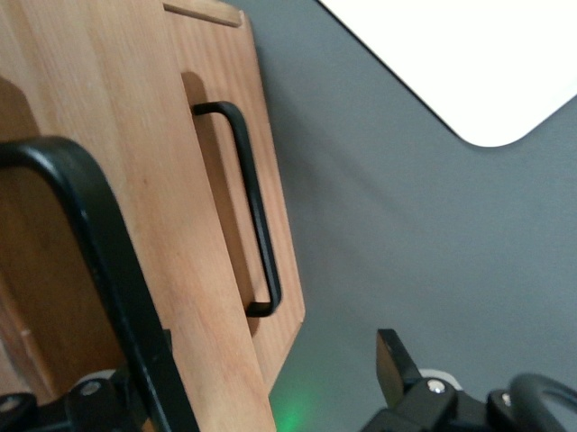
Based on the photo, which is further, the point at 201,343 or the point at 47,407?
the point at 201,343

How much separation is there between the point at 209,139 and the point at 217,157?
15 millimetres

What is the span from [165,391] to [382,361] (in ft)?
0.253

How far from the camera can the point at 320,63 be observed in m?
0.323

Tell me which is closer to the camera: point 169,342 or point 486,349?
point 169,342

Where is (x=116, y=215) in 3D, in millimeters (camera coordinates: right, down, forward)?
(-52, 0, 102)

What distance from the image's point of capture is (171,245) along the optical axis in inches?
6.40

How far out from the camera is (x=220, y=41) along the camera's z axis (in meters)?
0.274

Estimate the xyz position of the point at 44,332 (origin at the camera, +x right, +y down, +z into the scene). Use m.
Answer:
(-0.087, 0.041, 0.121)

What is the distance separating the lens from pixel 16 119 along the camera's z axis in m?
0.106

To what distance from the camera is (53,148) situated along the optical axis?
0.307ft

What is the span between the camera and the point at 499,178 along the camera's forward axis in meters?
0.308

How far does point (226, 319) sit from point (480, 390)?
0.346m

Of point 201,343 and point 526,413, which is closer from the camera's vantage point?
point 526,413

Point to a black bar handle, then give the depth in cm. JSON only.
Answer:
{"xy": [98, 261], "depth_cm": 9.6}

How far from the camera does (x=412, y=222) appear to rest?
0.349 metres

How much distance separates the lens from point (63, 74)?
119 millimetres

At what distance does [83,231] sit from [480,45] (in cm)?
31.0
